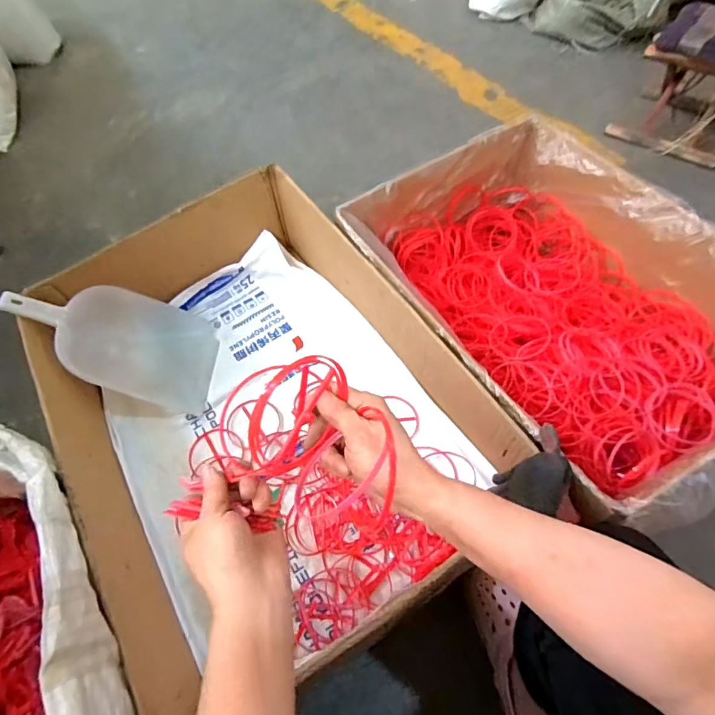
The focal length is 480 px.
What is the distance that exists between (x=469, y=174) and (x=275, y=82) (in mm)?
976

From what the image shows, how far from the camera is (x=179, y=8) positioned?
1.88m

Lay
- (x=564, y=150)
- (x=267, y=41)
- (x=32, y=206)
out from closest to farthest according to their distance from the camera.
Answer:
(x=564, y=150) < (x=32, y=206) < (x=267, y=41)

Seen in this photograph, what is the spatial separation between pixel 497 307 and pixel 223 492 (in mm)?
578

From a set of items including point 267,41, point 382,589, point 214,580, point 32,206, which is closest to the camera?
point 214,580

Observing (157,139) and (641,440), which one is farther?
(157,139)

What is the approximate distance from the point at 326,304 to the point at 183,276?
0.25 metres

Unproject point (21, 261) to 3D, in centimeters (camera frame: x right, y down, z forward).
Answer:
(-81.9, -23.3, 111.2)

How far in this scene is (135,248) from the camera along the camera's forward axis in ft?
2.51

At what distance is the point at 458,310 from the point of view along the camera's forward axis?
0.83m

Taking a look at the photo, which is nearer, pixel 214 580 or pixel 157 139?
pixel 214 580

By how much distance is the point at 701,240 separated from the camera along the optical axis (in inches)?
29.03

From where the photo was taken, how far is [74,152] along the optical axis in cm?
135.3

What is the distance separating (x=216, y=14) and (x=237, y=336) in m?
1.61

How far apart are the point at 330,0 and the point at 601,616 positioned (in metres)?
2.04

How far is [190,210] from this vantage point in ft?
2.52

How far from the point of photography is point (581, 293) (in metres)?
0.85

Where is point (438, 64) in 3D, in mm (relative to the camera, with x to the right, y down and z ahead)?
(246, -916, 1545)

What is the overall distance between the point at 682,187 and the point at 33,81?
1943 millimetres

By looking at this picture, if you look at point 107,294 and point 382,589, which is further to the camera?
point 107,294

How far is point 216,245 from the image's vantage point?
82.4 centimetres

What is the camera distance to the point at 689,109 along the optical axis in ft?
4.42

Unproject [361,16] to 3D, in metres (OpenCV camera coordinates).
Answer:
(0.005, -1.179, 1.690)
